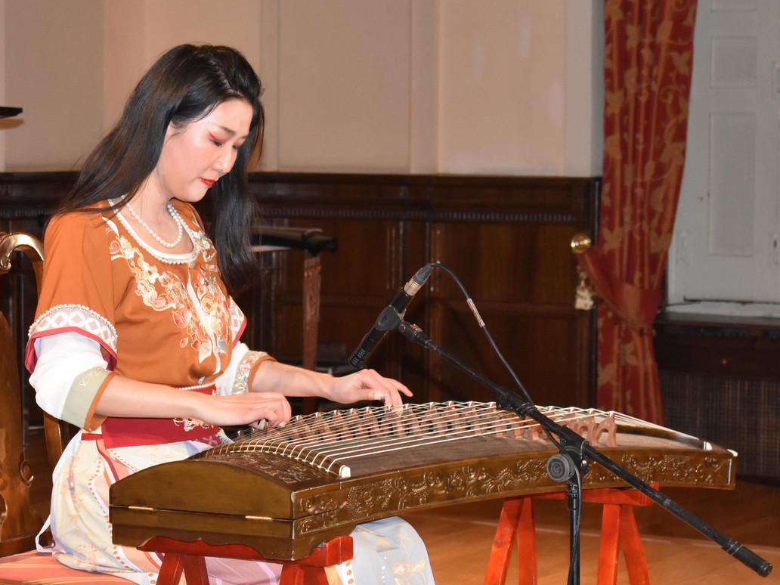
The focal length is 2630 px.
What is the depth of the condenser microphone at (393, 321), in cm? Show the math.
Edges: (429, 263), (354, 369)
Real span parallel to the image plane ≈ 21.9 cm
Apparent span = √((429 - 354)² + (369 - 263)²) = 130 px
Distance from the camera = focal length · real span / apparent span = 2630 · 21.9 / 130 = 443.1 cm
